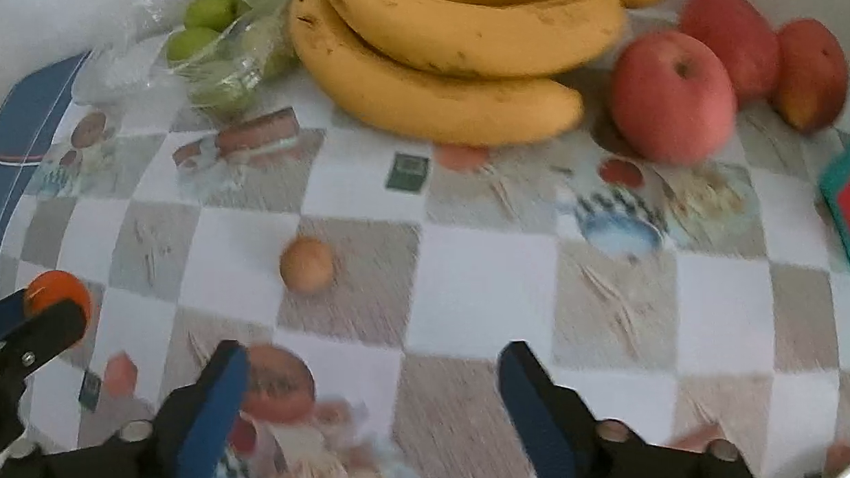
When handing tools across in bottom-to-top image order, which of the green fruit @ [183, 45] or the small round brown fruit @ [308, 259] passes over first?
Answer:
the small round brown fruit
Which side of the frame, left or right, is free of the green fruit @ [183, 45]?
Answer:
right
